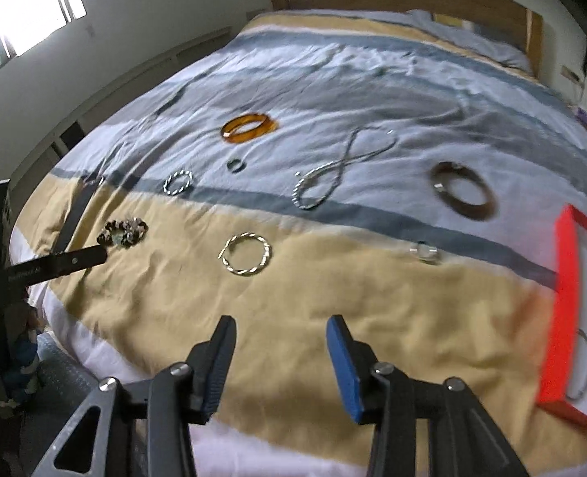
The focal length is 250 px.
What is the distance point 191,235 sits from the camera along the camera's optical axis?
224 millimetres

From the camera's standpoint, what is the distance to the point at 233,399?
128 millimetres

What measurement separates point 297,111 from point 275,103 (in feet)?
0.20

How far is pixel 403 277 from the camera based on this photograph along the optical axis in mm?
170

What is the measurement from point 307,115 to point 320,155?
4.14 inches

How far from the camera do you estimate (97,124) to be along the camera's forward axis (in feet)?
3.10

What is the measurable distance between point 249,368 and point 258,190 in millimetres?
170

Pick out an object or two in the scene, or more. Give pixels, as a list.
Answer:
- silver chain necklace [334, 172]
- small clear ring [424, 251]
- small dark ring [236, 166]
- silver twisted ring [177, 181]
- amber bangle [249, 127]
- red jewelry box [562, 307]

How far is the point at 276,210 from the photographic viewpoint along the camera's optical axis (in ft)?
0.75

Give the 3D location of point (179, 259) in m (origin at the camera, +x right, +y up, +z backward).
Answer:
(-0.102, -0.018, -0.208)

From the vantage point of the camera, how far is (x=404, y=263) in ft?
0.58

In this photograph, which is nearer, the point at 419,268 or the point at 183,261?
the point at 419,268

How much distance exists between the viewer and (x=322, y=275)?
0.18m

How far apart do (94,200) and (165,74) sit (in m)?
1.46

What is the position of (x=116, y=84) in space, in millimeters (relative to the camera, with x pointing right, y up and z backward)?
(-972, 896, -942)

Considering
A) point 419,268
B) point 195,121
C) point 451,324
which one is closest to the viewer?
point 451,324

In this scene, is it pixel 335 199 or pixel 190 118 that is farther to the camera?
pixel 190 118

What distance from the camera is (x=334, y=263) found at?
0.19 meters
